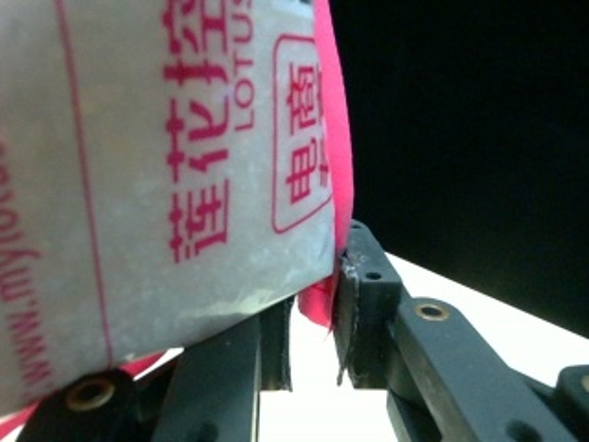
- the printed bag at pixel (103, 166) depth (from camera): 4.5cm
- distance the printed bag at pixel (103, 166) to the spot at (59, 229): 0.9cm
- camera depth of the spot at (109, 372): 5.8cm
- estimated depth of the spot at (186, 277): 5.8cm
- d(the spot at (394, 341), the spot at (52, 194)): 6.0cm
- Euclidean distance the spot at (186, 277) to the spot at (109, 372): 1.9cm
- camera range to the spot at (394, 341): 7.4cm
